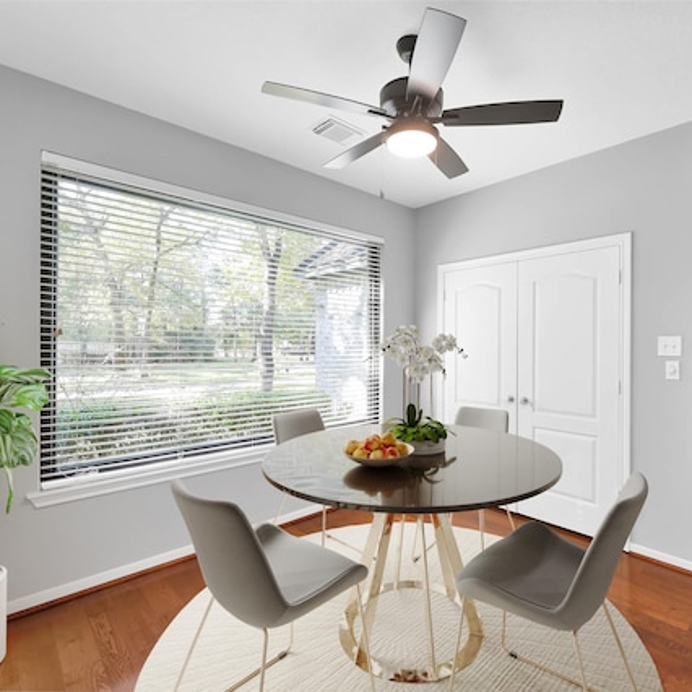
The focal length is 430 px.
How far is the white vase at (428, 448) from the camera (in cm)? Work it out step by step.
Endpoints: (410, 444), (446, 442)
True span ≈ 15.8 cm
Span in pixels = √((446 − 410)² + (444 − 442)²) = 36 px
Depth = focal length × true span ÷ span in pixels = 430 × 15.8 ÷ 36 = 188.7 cm
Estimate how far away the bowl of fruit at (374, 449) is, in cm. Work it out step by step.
Endpoints: (345, 454), (413, 447)
True span ≈ 26.4 cm
Span in pixels = √((413 − 345)² + (454 − 447)²) = 68 px
Depth = focal length × true span ÷ span in pixels = 430 × 26.4 ÷ 68 = 166.9 cm
